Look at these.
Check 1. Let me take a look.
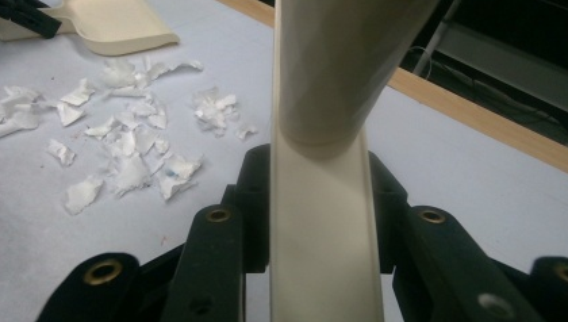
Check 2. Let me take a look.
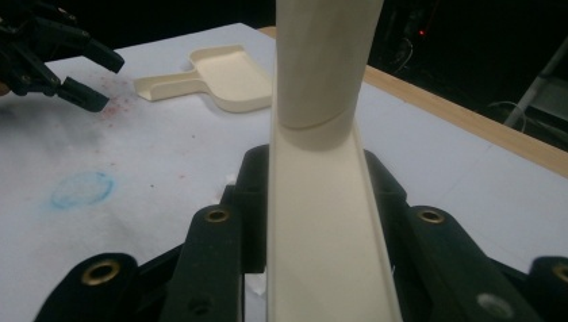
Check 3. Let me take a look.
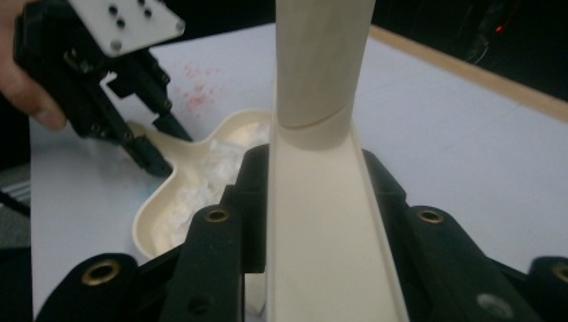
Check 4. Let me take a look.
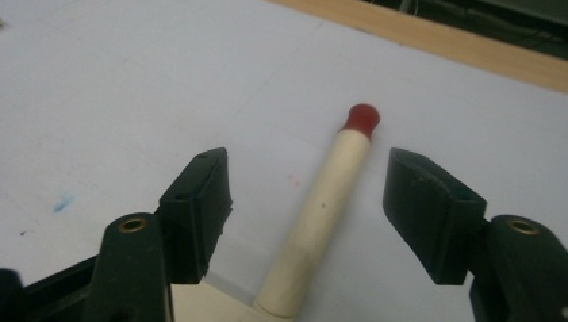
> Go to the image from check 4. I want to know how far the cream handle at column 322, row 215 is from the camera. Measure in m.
0.160 m.
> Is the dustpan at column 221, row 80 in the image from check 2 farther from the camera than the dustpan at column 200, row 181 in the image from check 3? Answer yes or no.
Yes.
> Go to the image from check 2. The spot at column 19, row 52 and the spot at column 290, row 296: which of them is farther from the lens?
The spot at column 19, row 52.
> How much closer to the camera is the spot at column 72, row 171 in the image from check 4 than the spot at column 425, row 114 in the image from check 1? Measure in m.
0.162 m.
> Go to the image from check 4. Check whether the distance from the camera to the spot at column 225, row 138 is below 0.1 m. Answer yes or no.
No.
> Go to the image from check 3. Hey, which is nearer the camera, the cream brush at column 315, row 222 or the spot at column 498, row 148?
The cream brush at column 315, row 222.
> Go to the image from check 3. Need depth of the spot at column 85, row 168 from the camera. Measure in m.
0.260 m.
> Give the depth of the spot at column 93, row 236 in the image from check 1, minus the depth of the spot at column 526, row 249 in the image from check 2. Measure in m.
-0.044 m.
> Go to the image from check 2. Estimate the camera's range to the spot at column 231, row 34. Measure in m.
0.568 m.
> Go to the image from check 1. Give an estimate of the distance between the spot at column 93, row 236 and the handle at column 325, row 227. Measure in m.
0.191 m.
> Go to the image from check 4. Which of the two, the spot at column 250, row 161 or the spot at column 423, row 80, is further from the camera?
The spot at column 423, row 80.
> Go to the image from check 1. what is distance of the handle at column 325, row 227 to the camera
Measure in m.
0.076 m.
